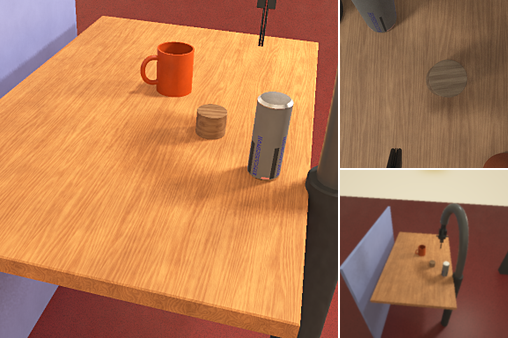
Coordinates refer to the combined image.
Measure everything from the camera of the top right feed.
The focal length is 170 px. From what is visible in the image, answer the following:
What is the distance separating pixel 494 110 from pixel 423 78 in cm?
13.0

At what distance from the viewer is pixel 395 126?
27.9 cm

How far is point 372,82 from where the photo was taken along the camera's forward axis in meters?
0.278

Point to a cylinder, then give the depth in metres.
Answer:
(447,78), 0.245 metres

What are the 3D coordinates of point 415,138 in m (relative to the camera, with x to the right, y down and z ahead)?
(-0.014, 0.092, 0.282)

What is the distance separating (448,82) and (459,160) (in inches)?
5.42

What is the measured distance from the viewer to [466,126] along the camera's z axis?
0.953 feet

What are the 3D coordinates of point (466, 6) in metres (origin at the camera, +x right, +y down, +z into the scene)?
(0.072, -0.131, 0.296)

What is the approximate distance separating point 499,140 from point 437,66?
0.546 ft

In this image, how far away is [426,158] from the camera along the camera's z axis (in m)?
0.283

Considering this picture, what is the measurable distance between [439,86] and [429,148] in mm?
113

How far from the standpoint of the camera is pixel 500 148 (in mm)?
295

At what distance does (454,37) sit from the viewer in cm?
29.3

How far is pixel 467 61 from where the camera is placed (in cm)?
29.4

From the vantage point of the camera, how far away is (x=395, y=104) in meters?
0.280
